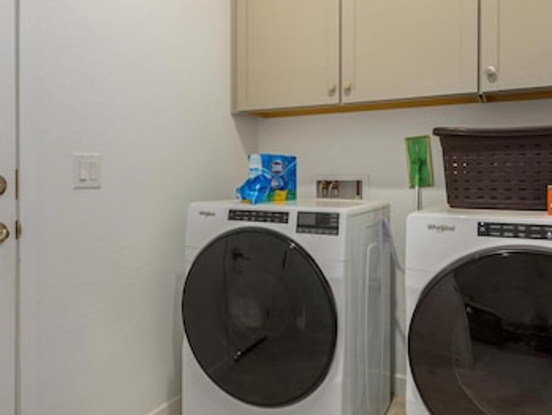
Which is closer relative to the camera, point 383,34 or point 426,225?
point 426,225

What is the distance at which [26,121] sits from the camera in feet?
4.14

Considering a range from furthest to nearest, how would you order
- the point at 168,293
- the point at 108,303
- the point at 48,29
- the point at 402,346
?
the point at 402,346 → the point at 168,293 → the point at 108,303 → the point at 48,29

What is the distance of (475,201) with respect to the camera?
1570 mm

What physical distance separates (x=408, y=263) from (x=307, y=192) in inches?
43.7

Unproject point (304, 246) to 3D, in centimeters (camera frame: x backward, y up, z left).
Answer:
(-150, -13, -9)

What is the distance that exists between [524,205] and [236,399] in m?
1.18

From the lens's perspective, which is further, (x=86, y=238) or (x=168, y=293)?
(x=168, y=293)

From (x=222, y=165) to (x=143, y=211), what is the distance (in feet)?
1.93

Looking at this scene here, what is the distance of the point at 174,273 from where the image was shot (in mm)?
1913

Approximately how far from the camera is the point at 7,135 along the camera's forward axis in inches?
48.2

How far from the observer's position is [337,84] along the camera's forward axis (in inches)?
78.8

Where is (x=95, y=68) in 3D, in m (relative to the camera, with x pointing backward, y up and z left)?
(-1.47, 0.49, 0.64)

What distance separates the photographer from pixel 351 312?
5.06 ft

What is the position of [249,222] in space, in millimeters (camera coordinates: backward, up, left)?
(-1590, -50, 103)

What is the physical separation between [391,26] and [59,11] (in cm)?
131

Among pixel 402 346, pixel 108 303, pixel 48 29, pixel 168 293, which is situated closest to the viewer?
pixel 48 29

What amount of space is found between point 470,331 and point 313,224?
53cm

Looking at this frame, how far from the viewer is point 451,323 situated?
130 cm

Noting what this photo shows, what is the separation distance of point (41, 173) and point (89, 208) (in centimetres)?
22

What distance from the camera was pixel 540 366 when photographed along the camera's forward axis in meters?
1.22

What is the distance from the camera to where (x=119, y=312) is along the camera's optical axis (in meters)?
1.64

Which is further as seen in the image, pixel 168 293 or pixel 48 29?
pixel 168 293
